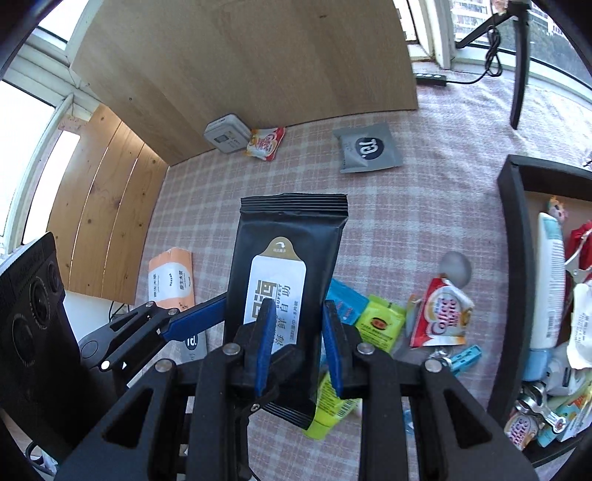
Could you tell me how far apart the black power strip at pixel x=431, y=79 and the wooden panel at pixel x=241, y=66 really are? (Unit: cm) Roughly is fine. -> They're about 27 cm apart.
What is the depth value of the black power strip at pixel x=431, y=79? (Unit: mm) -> Roughly 218 mm from the viewpoint.
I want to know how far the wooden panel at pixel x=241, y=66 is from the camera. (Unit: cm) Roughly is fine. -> Looks like 24 cm.
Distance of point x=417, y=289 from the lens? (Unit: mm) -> I'd say 189 mm.
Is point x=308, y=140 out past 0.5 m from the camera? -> No.
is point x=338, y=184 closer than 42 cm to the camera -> Yes.
